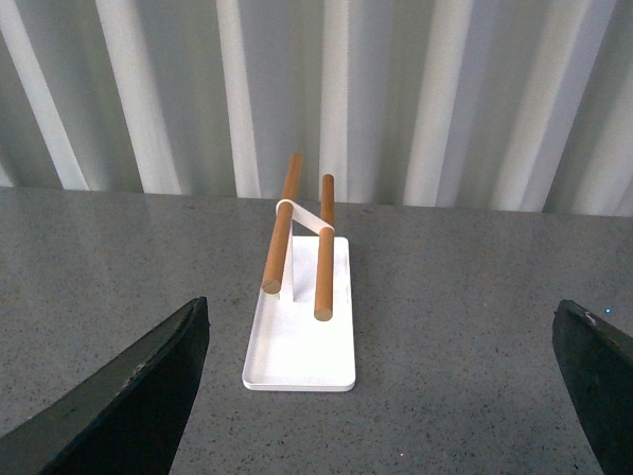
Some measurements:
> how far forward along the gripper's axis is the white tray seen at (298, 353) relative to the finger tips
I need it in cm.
23.4 cm
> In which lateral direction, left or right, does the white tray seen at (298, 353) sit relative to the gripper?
left
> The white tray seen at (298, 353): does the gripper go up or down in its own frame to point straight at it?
down
